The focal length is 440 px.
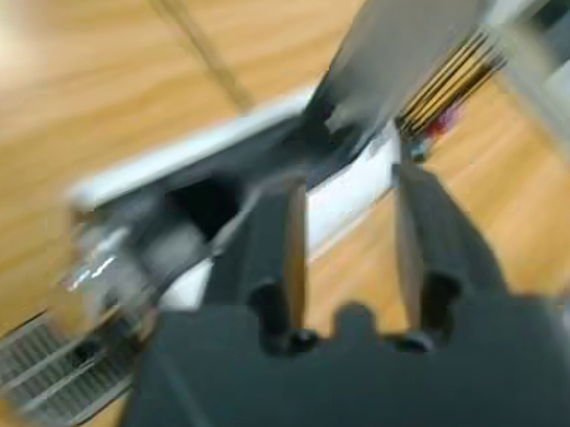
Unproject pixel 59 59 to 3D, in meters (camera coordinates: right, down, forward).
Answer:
(-0.228, -0.157, 0.476)

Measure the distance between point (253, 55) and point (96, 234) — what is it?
1.483 feet

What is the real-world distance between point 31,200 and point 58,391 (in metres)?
0.17

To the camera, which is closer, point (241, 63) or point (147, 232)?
point (147, 232)

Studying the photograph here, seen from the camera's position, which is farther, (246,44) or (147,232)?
(246,44)

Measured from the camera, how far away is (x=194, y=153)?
0.786 ft

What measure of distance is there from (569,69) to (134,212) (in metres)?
2.58

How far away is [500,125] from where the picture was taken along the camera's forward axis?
2.625ft

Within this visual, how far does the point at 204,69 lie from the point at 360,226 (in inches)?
10.78

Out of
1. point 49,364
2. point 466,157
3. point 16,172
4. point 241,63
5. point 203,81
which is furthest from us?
point 466,157

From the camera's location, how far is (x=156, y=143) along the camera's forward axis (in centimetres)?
48.1

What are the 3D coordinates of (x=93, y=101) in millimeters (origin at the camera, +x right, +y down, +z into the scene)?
(-193, -113, 471)

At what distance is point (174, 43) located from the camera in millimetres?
551

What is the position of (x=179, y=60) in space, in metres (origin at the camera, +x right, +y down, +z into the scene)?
(-0.124, -0.183, 0.543)

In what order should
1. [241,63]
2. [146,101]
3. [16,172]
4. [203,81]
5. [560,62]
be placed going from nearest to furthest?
[16,172] → [146,101] → [203,81] → [241,63] → [560,62]

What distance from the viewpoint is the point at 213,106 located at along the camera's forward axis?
534 mm

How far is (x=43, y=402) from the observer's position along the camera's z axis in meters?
0.32

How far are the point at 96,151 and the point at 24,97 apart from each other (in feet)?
0.26

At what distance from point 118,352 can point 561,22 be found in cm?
264.9

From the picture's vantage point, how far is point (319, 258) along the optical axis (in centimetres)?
49.7

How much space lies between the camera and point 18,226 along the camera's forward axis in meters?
0.39

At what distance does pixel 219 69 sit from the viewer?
1.847ft
